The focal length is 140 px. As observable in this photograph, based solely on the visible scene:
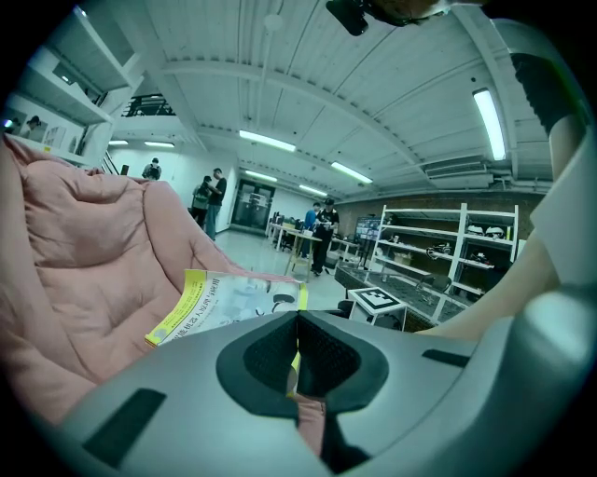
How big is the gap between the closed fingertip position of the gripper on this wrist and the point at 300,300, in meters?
0.13

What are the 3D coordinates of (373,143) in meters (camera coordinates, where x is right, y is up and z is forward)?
(1.578, 2.006, 2.352)

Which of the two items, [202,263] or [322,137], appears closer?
[202,263]

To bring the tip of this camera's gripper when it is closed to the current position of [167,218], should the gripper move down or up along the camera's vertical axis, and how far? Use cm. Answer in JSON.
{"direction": "up", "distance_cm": 12.5}

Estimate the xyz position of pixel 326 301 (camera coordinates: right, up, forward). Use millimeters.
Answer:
(385, -810, 1755)

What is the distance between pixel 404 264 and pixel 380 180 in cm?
266.9

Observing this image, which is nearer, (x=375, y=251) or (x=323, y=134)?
(x=323, y=134)

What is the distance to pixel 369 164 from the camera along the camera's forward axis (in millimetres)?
3183

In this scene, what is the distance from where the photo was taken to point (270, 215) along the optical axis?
5.25 metres

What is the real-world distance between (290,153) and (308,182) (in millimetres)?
1882

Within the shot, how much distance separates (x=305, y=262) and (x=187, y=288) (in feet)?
6.88

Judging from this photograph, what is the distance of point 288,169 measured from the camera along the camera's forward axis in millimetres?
4830

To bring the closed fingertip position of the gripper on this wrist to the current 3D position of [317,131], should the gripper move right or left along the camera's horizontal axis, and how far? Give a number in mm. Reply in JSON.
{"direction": "right", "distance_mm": 428}

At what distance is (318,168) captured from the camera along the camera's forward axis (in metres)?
4.23

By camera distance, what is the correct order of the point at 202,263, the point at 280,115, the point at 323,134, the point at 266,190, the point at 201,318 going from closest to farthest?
the point at 201,318, the point at 202,263, the point at 280,115, the point at 323,134, the point at 266,190

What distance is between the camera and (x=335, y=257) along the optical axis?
11.812 ft

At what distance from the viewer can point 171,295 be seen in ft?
1.04

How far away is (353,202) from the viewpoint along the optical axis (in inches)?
221.50

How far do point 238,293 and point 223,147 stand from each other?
5.19m

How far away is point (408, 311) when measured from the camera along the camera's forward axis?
0.32 m

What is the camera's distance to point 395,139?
1.93 meters

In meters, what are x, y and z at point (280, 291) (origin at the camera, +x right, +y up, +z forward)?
(-0.030, -0.093, 0.246)

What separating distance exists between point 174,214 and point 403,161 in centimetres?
398.1

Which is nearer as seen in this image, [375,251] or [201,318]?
[201,318]

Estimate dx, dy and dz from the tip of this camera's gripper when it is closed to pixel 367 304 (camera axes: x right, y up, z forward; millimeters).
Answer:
(83, -29, 52)

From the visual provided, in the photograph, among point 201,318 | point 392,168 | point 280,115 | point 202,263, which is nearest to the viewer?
point 201,318

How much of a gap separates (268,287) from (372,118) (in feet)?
9.49
